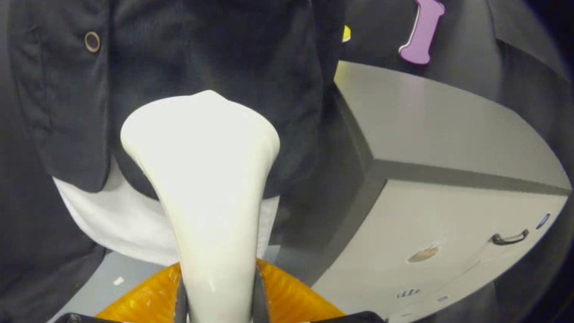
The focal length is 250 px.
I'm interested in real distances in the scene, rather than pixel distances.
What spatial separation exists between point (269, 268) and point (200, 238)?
0.046 metres

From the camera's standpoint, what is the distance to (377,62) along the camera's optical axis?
0.609m

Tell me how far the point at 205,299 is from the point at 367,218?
0.370 ft

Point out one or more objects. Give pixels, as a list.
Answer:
- white garment [126,221]
- grey cabinet [445,190]
- garment steamer [205,190]
- dark shirt [187,16]

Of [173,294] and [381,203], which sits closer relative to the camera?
[173,294]

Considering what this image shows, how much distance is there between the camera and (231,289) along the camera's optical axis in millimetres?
98

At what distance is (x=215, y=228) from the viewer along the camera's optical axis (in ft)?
0.360

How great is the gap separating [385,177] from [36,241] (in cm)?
113.4

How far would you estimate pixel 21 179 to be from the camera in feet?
1.545

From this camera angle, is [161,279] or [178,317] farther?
[161,279]

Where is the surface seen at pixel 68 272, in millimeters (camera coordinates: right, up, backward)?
(-963, -616, -676)

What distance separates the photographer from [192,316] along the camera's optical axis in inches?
3.48

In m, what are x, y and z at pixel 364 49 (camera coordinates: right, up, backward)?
(0.231, 0.338, -0.579)

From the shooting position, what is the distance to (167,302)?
0.079m

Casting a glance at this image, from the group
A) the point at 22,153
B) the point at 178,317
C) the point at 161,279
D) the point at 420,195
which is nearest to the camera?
the point at 178,317

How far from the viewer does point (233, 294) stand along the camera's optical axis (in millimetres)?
97

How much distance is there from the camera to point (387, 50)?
0.584 metres

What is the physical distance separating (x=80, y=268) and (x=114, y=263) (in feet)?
0.707
